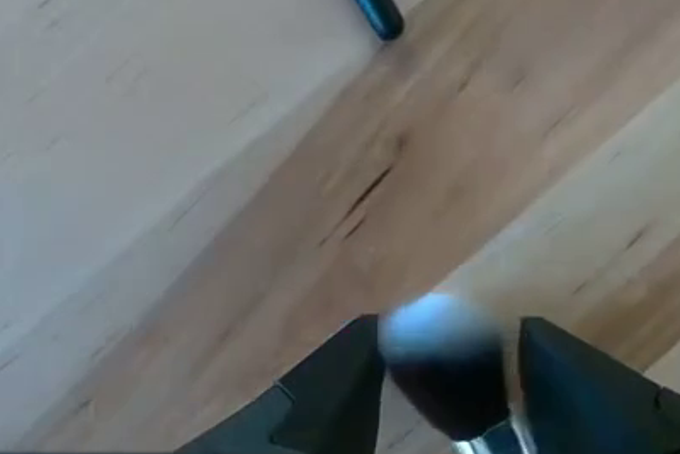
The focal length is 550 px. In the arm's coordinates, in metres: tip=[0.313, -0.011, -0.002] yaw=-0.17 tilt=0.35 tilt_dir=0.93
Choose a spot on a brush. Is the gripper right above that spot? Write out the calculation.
Brush: pixel (444, 363)
Spot straight below the gripper: (458, 345)
Offset right in the image ≈ -0.004 m
Offset up in the image ≈ -0.003 m
Image right, in the arm's axes = (cos(yaw), sin(yaw)) = (cos(-0.17), sin(-0.17)) = (0.986, -0.169)
Image up, in the arm's axes = (-sin(yaw), cos(yaw)) = (0.169, 0.986)
Move = offset right × image right + offset up × image up = -0.004 × (0.986, -0.169) + (-0.003) × (0.169, 0.986) = (-0.004, -0.002) m
Target = tip + move = (0.313, -0.011) + (-0.004, -0.002) = (0.309, -0.013) m
Distance to move = √((-0.004)² + (-0.002)²) = 0.004 m
Lined up (within 0.02 m)? 0.004 < 0.02, so yes
